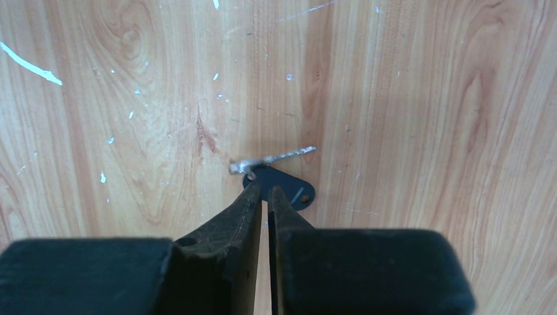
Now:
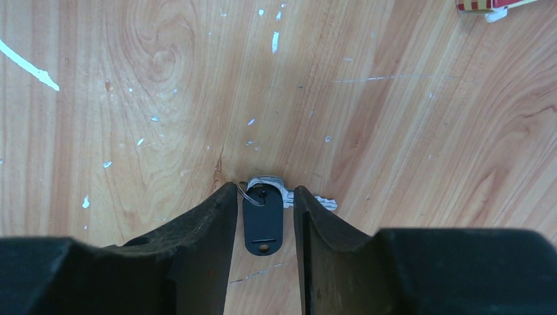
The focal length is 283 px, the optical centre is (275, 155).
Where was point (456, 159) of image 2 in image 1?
[428, 69]
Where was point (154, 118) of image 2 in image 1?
[137, 91]
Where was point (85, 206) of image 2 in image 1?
[103, 181]
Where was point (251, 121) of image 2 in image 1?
[216, 75]
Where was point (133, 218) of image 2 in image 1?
[142, 186]
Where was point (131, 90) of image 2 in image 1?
[113, 72]
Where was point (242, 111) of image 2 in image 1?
[205, 68]
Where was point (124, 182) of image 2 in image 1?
[127, 153]
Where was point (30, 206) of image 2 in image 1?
[64, 188]
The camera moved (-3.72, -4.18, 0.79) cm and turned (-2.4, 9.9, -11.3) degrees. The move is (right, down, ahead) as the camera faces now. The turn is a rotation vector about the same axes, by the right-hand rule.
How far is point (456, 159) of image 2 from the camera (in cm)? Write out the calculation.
Match in image 1: (428, 69)
Lens distortion: small
Without the rotation = (428, 69) rotated by (2.4, -9.9, 11.3) degrees = (385, 88)
Disparity in x = 385 - 456 = -71 px
Pixels from centre = 385 - 275 = 110 px
Depth = (focal length * move right - pixels from centre * move ahead) / disparity = (283 * (-3.72) - 110 * 0.79) / (-71) = (-1052.76 - 86.9) / (-71) = -1139.66 / (-71) = 16.1 cm
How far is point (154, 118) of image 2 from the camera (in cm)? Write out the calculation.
Match in image 1: (137, 91)
Lens distortion: small
Without the rotation = (137, 91) rotated by (2.4, -9.9, 11.3) degrees = (87, 37)
Disparity in y = 37 - 118 = -81 px
Pixels from centre = 37 - 155 = -118 px
Depth = (focal length * move down - pixels from centre * move ahead) / disparity = (283 * (-4.18) - (-118) * 0.79) / (-81) = (-1182.94 - (-93.22)) / (-81) = -1089.72 / (-81) = 13.5 cm
